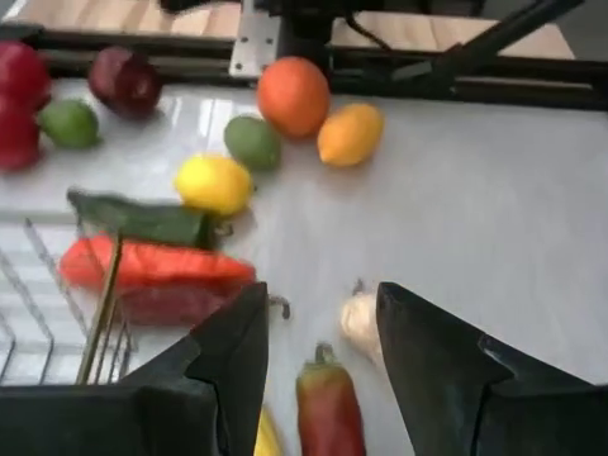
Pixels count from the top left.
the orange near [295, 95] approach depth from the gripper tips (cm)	32
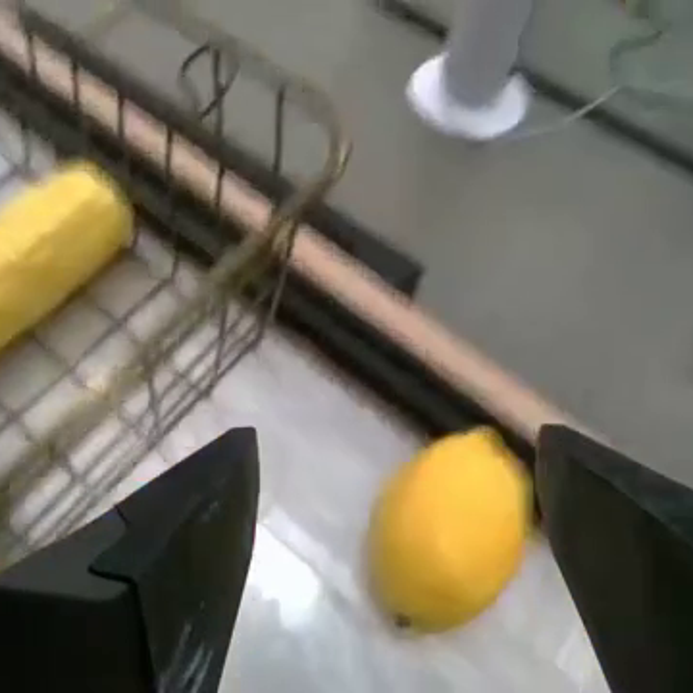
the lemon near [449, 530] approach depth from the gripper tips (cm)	8
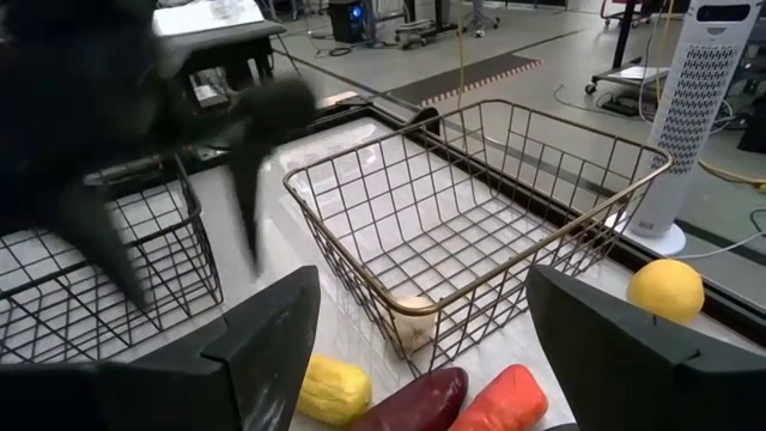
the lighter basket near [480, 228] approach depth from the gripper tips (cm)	35
